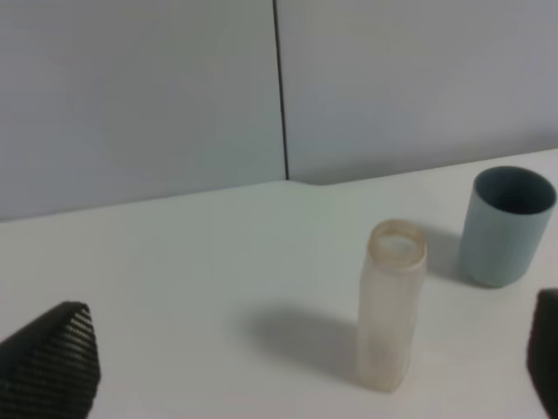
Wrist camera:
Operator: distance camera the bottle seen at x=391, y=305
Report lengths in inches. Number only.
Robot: 12.9
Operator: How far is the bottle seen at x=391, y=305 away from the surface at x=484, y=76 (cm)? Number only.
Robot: 35.6
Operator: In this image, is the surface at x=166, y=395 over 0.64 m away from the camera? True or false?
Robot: False
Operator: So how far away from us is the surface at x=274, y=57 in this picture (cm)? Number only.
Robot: 52.5
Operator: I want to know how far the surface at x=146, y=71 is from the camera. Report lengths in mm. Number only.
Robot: 514
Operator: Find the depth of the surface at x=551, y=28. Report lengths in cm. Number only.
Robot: 55.2
